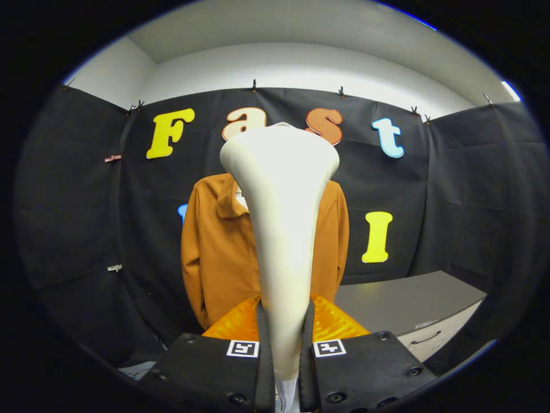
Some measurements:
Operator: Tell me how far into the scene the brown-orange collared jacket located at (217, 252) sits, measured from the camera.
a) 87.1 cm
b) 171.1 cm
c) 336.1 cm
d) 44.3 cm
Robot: d)
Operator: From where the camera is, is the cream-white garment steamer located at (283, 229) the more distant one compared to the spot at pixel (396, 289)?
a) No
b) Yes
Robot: a)
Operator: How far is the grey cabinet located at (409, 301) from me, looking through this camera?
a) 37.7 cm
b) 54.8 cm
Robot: a)
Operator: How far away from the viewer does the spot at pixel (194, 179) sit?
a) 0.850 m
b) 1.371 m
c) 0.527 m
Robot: a)
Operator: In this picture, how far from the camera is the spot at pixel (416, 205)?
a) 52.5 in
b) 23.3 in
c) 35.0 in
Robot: c)
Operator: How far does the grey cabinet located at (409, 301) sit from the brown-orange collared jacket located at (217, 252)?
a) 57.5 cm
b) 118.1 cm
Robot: a)
